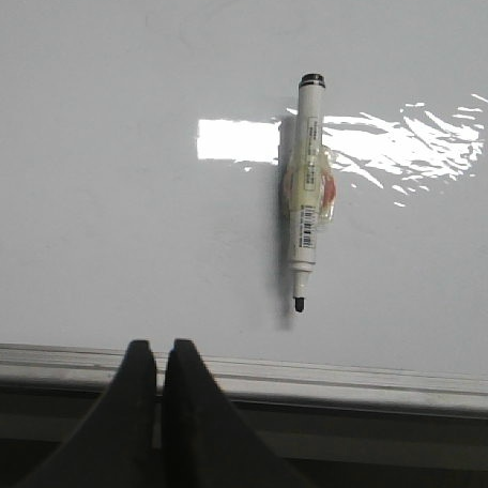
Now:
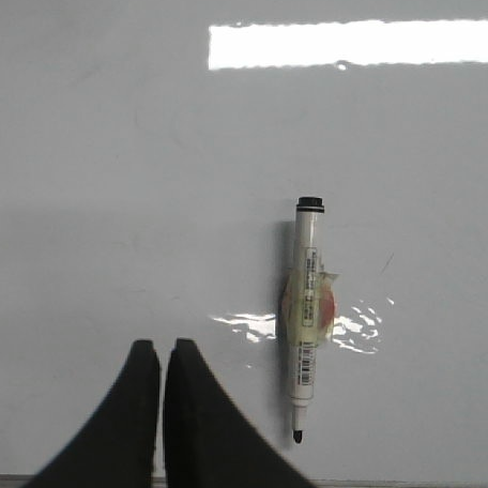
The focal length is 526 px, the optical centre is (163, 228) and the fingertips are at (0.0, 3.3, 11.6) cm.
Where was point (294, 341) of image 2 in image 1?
[295, 207]
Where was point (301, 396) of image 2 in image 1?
[303, 259]
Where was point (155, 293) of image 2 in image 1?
[156, 171]
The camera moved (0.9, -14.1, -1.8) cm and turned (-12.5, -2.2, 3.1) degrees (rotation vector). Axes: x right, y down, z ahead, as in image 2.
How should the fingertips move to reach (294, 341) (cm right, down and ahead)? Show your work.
In image 1: (295, 207)
Lens distortion: small
Without the rotation = (295, 207) rotated by (12.5, 2.2, -3.1) degrees = (317, 80)
Disparity in y = 80 − 341 = -261 px
Pixels from centre = 80 − 228 = -148 px
Depth = (focal length × move down − pixels from centre × move ahead) ÷ disparity = (526 × (-14.1) − (-148) × (-1.8)) ÷ (-261) = (-7416.6 − 266.4) ÷ (-261) = -7683 ÷ (-261) = 29.4 cm
Right of the camera = (x − centre x) × depth ÷ focal length = (294 − 163) × 29.4 ÷ 526 = 7.3 cm
Down from the camera = (y − centre y) × depth ÷ focal length = (341 − 228) × 29.4 ÷ 526 = 6.3 cm
From the fingertips = (right, down, depth) − fingertips = (7.3, 6.3, 29.4) − (0.0, 3.3, 11.6) = (7.3, 3.0, 17.8) cm
Would closing now pinch that exact spot? no
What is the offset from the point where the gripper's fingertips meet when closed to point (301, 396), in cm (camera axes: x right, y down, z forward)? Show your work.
In image 1: (303, 259)
Lens distortion: small
Without the rotation = (303, 259) rotated by (12.5, 2.2, -3.1) degrees = (325, 135)
Disparity in y = 135 − 396 = -261 px
Pixels from centre = 135 − 228 = -93 px
Depth = (focal length × move down − pixels from centre × move ahead) ÷ disparity = (526 × (-14.1) − (-93) × (-1.8)) ÷ (-261) = (-7416.6 − 167.4) ÷ (-261) = -7584 ÷ (-261) = 29.1 cm
Right of the camera = (x − centre x) × depth ÷ focal length = (301 − 163) × 29.1 ÷ 526 = 7.6 cm
Down from the camera = (y − centre y) × depth ÷ focal length = (396 − 228) × 29.1 ÷ 526 = 9.3 cm
From the fingertips = (right, down, depth) − fingertips = (7.6, 9.3, 29.1) − (0.0, 3.3, 11.6) = (7.6, 6.0, 17.5) cm
Would closing now pinch that exact spot? no
